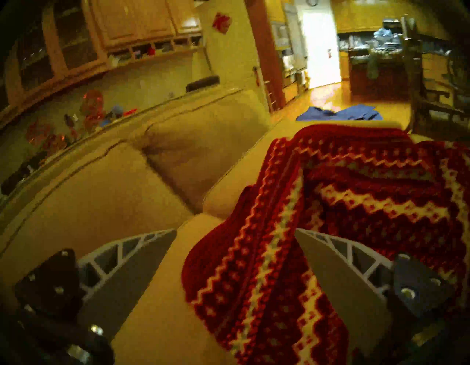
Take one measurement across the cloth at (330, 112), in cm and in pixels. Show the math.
Actual span: about 109.0 cm
Edges: (303, 113), (378, 112)
Apparent span = sqrt((378 - 303)^2 + (113 - 112)^2) = 75 px
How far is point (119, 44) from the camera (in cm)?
134.3
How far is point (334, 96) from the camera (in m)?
3.394
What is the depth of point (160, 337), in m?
0.221
